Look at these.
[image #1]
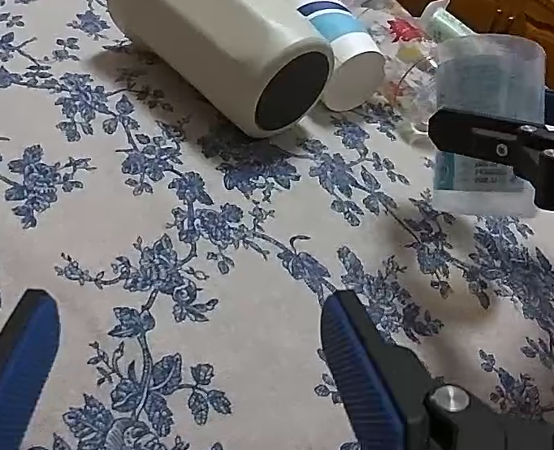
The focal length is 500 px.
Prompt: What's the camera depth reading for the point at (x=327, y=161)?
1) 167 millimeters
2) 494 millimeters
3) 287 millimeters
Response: 3

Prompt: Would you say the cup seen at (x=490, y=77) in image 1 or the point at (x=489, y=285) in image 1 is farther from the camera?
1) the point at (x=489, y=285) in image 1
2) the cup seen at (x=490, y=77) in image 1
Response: 1

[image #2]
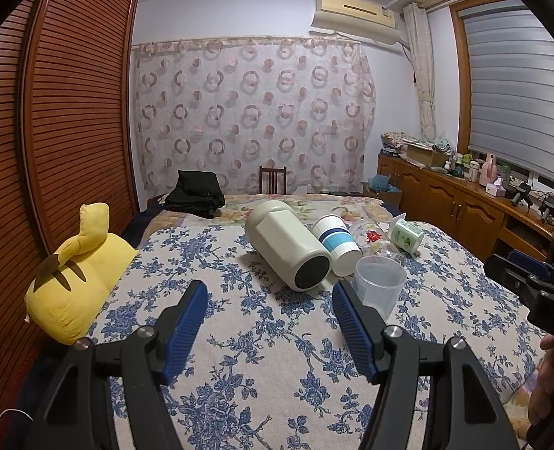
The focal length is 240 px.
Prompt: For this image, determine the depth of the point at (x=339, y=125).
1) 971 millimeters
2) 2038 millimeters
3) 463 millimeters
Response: 2

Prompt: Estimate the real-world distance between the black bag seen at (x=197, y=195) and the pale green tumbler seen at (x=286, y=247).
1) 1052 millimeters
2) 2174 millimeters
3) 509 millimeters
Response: 1

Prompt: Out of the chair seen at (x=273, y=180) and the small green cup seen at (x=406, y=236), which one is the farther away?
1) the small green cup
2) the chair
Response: 2

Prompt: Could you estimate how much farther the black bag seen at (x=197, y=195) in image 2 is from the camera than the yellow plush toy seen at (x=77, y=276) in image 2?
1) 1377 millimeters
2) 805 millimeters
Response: 2

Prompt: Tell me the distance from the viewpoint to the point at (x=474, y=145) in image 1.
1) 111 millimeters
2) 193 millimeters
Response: 2

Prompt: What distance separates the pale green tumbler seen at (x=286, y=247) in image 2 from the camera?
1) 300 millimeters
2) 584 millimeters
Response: 1

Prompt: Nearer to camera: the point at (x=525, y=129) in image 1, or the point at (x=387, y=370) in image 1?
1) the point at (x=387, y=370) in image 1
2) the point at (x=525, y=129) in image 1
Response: 1

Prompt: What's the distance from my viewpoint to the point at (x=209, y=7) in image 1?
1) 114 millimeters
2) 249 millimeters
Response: 2

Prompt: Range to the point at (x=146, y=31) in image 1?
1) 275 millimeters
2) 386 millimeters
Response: 1

